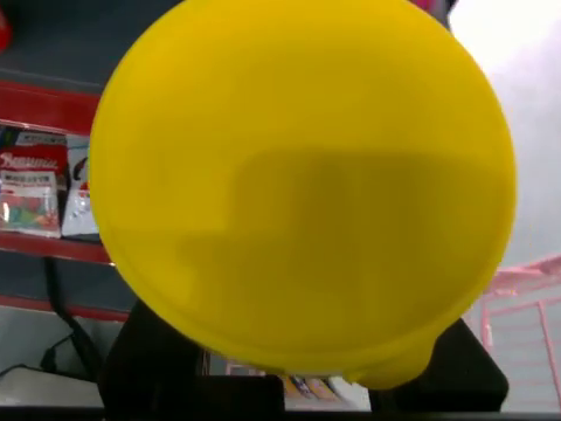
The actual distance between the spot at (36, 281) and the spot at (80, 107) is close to 88.9 cm.
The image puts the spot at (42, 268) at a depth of 100.4 cm.
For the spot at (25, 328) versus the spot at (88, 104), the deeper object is the spot at (25, 328).
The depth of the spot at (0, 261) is 99.2 cm.
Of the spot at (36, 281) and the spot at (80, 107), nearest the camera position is the spot at (80, 107).
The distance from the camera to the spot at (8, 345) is 98.6 cm.
